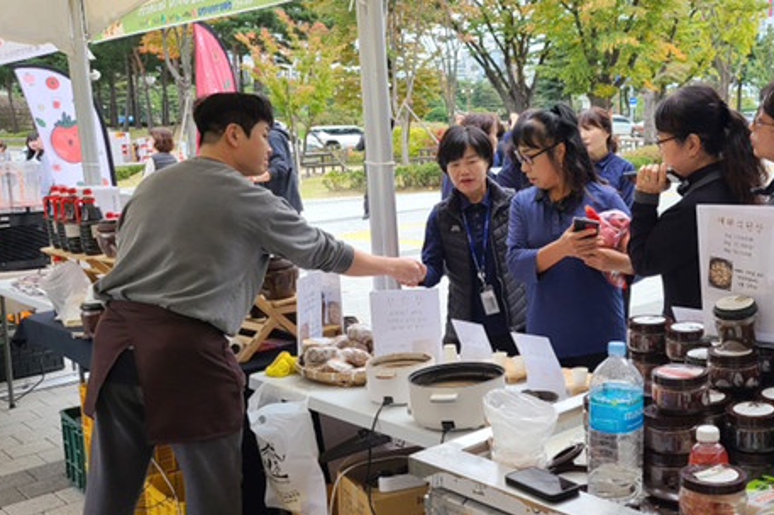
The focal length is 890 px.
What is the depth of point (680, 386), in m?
1.619
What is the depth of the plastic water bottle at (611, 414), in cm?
164.2
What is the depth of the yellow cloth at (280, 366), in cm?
311.1
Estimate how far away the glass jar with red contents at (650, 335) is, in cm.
193.5
